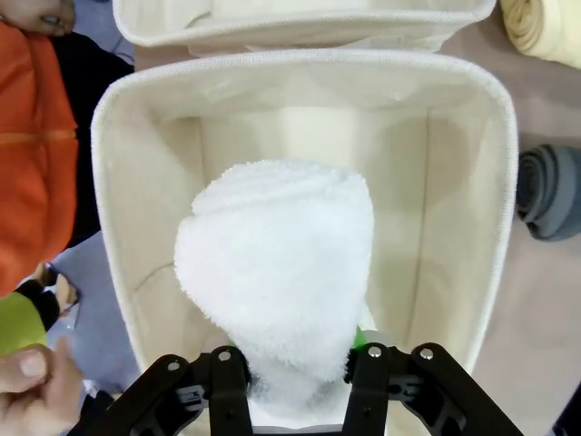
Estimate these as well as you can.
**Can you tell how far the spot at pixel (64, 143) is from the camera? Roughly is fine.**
13 inches

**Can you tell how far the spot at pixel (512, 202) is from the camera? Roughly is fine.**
5 inches

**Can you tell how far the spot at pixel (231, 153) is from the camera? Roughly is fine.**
11 inches

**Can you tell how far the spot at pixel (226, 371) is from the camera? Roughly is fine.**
4 inches

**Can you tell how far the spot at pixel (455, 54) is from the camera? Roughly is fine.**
9 inches

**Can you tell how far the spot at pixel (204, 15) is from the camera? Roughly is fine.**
9 inches

